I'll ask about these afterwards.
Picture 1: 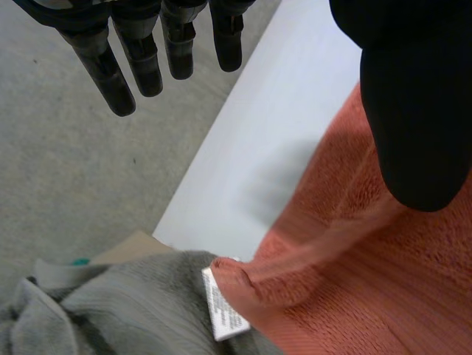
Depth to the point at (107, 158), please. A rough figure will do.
546 millimetres
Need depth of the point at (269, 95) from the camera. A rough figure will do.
398 millimetres
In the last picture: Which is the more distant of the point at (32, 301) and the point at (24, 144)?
the point at (24, 144)
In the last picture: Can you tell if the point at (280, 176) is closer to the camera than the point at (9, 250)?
yes
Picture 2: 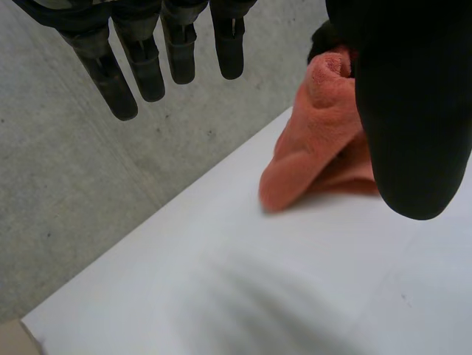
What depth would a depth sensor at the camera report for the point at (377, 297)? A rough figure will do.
222 millimetres
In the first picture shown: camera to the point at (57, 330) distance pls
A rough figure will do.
227 millimetres
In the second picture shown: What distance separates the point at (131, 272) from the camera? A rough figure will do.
473 millimetres
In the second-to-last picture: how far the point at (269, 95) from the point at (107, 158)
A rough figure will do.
333 millimetres
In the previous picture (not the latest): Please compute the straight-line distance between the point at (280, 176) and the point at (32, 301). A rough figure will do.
259 millimetres
